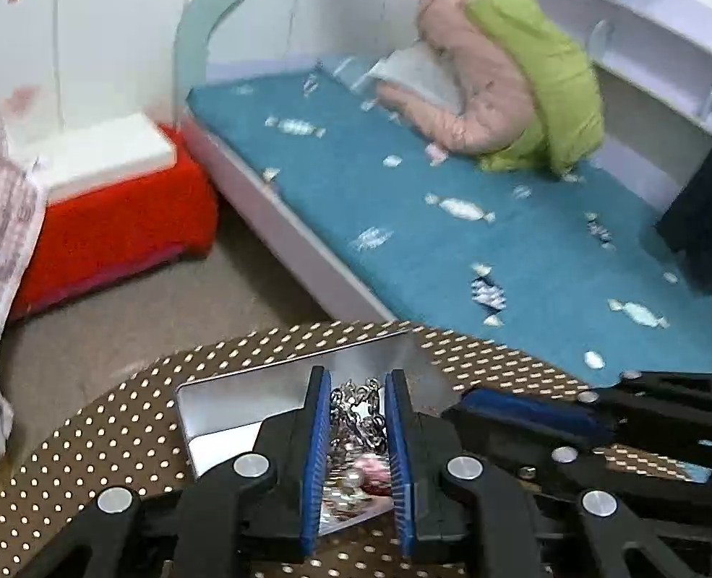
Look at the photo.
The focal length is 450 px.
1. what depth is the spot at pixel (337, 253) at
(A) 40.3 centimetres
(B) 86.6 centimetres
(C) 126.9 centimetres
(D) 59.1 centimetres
B
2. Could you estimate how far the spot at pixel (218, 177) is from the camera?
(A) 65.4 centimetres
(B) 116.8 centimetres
B
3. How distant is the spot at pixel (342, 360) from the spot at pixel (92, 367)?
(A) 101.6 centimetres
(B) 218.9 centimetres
A
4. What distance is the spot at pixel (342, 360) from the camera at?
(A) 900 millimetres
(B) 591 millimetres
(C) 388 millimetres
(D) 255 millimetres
D
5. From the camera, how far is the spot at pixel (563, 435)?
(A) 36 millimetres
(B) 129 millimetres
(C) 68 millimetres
B
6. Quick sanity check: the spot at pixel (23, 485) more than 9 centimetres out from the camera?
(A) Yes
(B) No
A
